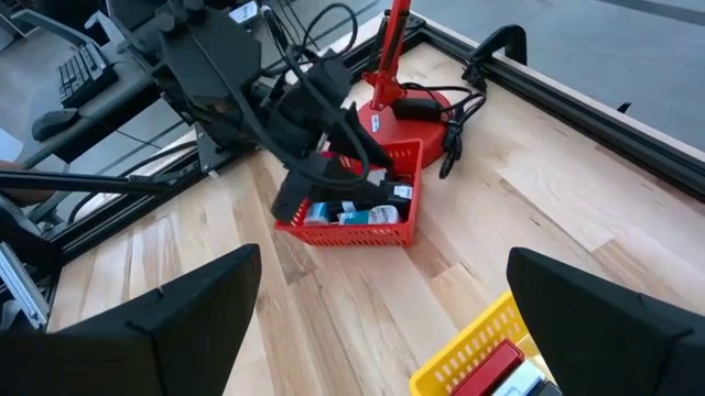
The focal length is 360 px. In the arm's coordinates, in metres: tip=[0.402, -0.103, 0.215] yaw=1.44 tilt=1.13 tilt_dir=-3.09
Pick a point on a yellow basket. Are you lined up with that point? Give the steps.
Yellow basket: at (498, 325)
Where the gripper would land if it went straight down: below the image
Offset right in the image ≈ 0.030 m
Offset up in the image ≈ 0.046 m
Image right, in the arm's axes = (cos(yaw), sin(yaw)) = (cos(1.44), sin(1.44)) = (0.130, 0.991)
Image up, in the arm's axes = (-sin(yaw), cos(yaw)) = (-0.991, 0.130)
Move = offset right · image right + offset up · image up = 0.030 · (0.130, 0.991) + 0.046 · (-0.991, 0.130) = (-0.042, 0.036) m
Target = tip + move = (0.402, -0.103) + (-0.042, 0.036) = (0.360, -0.067) m
Distance to move = √((-0.042)² + 0.036²) = 0.055 m
Lined up (within 0.02 m)? 0.055 ≥ 0.02, so no
